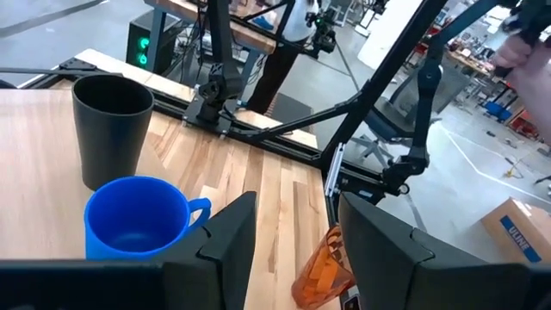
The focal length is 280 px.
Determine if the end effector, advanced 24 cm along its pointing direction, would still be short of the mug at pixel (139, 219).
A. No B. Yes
A. No
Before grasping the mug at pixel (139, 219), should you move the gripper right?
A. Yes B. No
B. No
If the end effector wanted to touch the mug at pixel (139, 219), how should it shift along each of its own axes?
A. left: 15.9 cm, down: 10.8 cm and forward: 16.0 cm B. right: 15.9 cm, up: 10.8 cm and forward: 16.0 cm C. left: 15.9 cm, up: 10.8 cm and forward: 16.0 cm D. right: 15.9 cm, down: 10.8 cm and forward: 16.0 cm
A. left: 15.9 cm, down: 10.8 cm and forward: 16.0 cm
